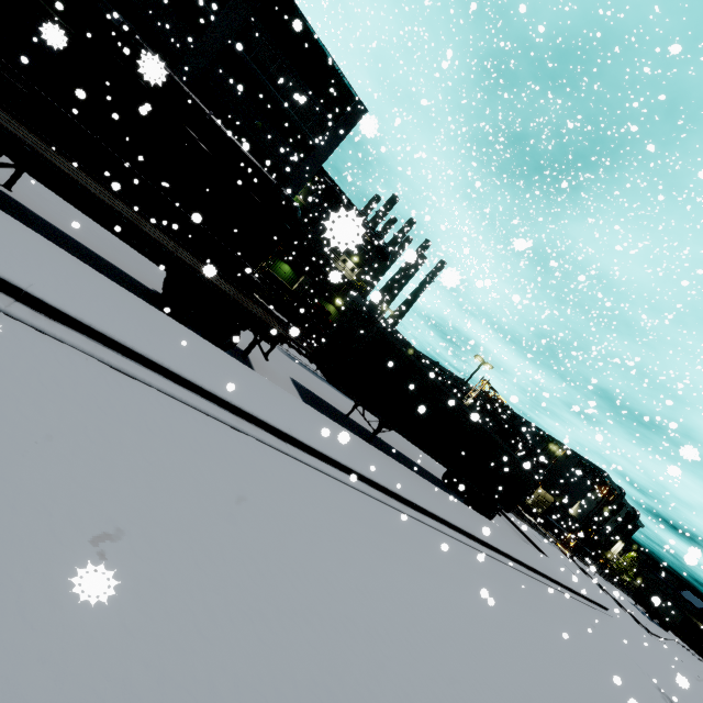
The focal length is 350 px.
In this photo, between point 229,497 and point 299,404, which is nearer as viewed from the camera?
point 229,497

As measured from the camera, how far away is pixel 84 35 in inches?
547

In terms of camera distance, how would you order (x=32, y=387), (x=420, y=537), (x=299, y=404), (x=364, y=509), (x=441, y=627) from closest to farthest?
(x=32, y=387), (x=441, y=627), (x=364, y=509), (x=420, y=537), (x=299, y=404)

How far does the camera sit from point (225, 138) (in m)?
20.0

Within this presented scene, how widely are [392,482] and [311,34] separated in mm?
25608

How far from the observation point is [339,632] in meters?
4.10

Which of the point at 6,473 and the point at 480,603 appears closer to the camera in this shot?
the point at 6,473

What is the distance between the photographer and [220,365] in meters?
8.09

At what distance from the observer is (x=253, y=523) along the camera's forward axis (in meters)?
4.63

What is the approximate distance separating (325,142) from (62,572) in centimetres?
2615

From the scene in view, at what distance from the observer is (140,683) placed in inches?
92.3

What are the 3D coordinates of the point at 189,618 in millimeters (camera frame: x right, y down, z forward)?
(-1361, 2247, 2953)

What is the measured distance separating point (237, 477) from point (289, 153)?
76.6ft

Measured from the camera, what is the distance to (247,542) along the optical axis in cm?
424

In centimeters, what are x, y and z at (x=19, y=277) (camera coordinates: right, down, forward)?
(-467, -104, 495)

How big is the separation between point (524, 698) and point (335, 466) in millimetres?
5191

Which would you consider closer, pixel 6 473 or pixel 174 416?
pixel 6 473

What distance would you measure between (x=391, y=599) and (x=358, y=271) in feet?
140

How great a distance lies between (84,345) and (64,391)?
1.24 metres

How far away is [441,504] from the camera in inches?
505

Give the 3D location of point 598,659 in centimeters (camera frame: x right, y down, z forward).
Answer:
(814, 1018, 1161)

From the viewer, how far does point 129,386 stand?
5.21 meters

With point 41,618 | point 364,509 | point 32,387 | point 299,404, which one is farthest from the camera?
point 299,404
